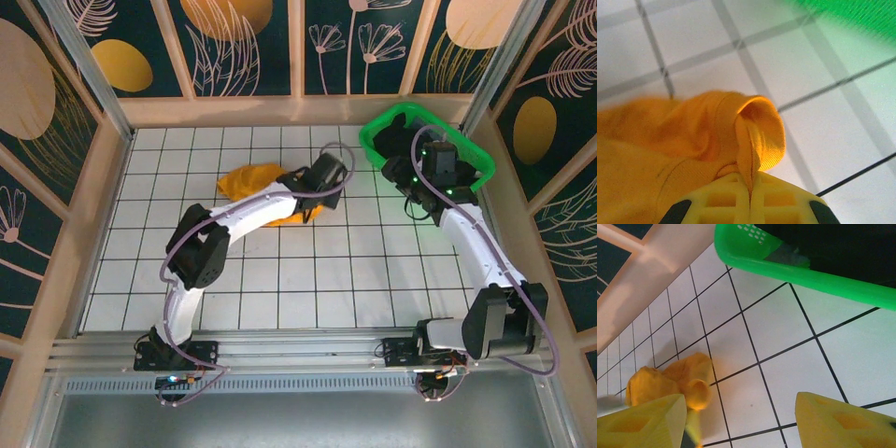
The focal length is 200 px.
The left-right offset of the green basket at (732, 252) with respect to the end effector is 0.8 centimeters left.
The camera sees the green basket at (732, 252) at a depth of 27.5 centimeters.
